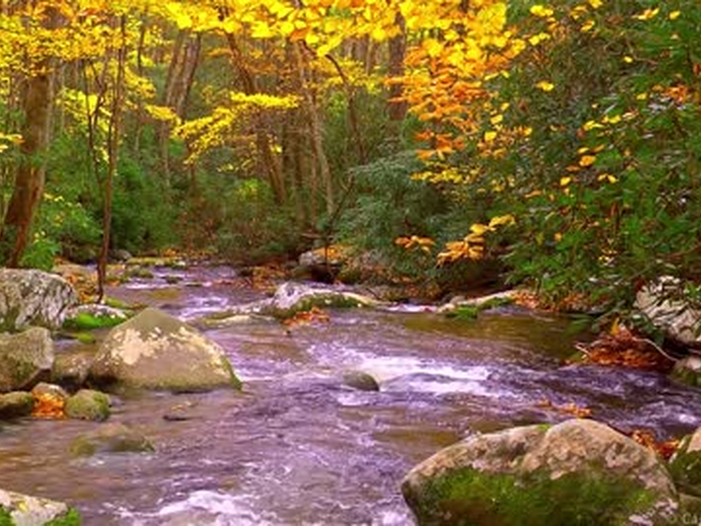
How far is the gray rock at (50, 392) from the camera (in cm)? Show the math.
Endpoints: (30, 391), (69, 395)
Real span: about 37.6 cm
Span in the image = sqrt((69 - 30)^2 + (395 - 391)^2) = 39 px
Focal length: about 890 px
Distance from the camera = focal length * real span / span in the image = 890 * 37.6 / 39 = 858.1 cm
